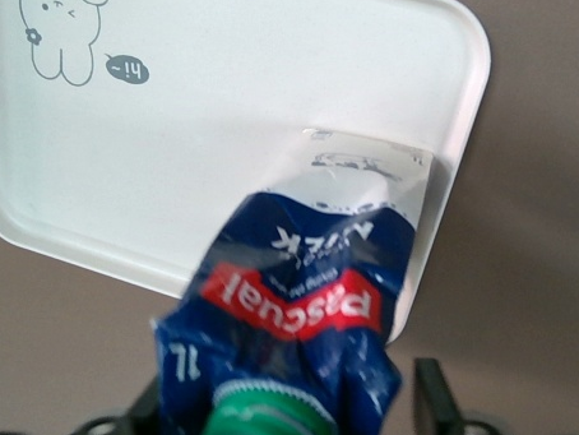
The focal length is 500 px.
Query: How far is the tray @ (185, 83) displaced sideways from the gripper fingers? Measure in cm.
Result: 7.9cm left.
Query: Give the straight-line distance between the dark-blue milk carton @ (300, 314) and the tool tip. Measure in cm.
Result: 4.1cm.
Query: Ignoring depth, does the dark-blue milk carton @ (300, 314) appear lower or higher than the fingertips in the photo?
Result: Higher.
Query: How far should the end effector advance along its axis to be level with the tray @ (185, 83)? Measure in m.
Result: 0.141m.
